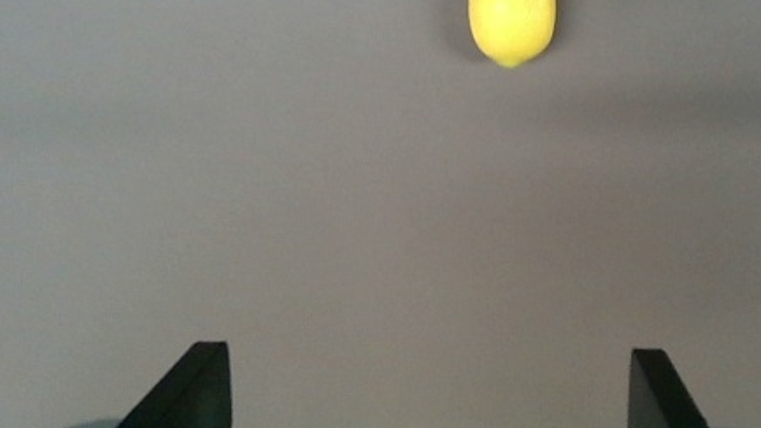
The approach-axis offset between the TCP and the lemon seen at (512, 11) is 30.0cm.
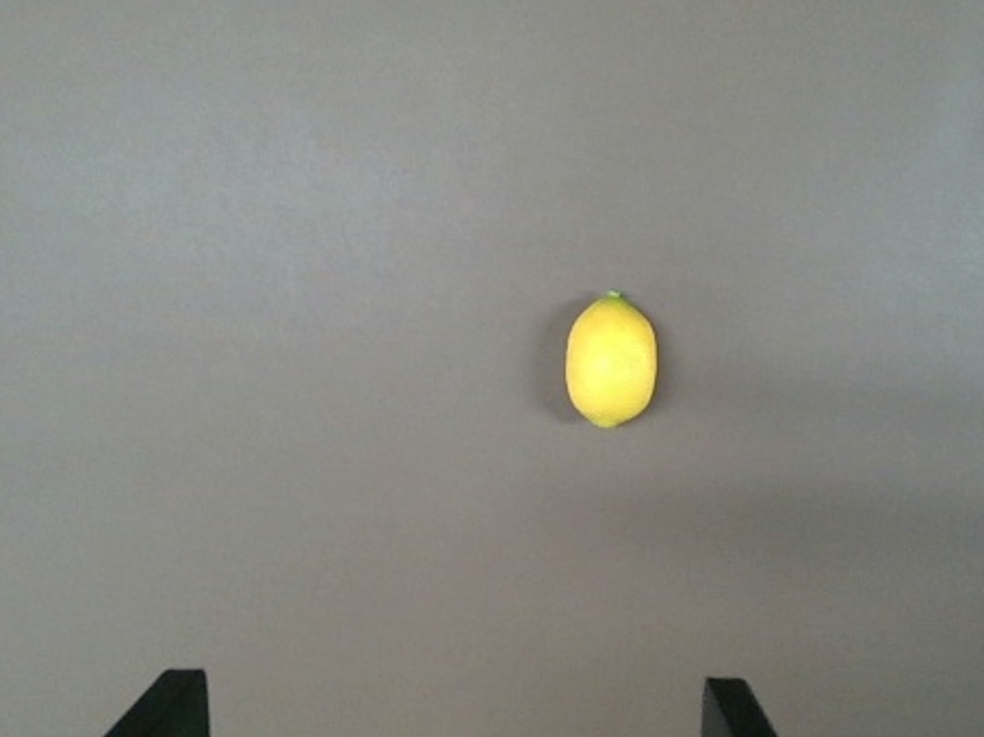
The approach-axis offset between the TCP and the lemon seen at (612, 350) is 39.9cm.
